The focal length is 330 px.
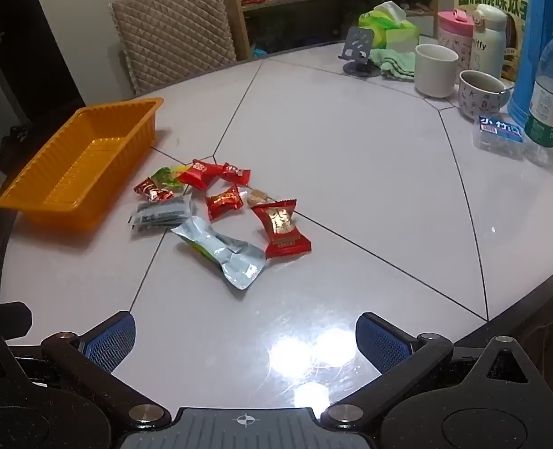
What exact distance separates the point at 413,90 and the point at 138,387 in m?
0.66

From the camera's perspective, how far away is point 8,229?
18.51 inches

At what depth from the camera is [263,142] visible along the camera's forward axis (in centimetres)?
51.8

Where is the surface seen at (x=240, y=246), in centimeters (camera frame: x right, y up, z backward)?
(-3.9, -2.4, -36.4)

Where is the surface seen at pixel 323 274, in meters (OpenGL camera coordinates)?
(0.049, -0.052, -0.353)

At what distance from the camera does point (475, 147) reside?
0.46m

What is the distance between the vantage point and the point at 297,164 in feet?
1.56

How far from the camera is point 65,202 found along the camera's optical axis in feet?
1.60

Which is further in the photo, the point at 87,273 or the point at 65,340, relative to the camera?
the point at 87,273

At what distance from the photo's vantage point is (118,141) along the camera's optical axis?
1.925 feet

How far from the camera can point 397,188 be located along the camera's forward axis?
0.42 metres

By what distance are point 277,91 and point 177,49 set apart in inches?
30.89

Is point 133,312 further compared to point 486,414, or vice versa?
point 133,312

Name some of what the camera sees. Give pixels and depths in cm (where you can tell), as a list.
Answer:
- silver pouch (220, 253): 35.4 cm
- large red packet (281, 223): 36.0 cm
- green packet (166, 177): 46.6 cm
- dark clear-wrapped pack (160, 212)
- empty orange plastic tray (32, 197)

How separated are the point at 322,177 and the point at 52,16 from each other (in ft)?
4.75

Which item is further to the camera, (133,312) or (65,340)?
(133,312)

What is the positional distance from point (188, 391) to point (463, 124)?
0.56 m

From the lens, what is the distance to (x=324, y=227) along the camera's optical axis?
396 millimetres
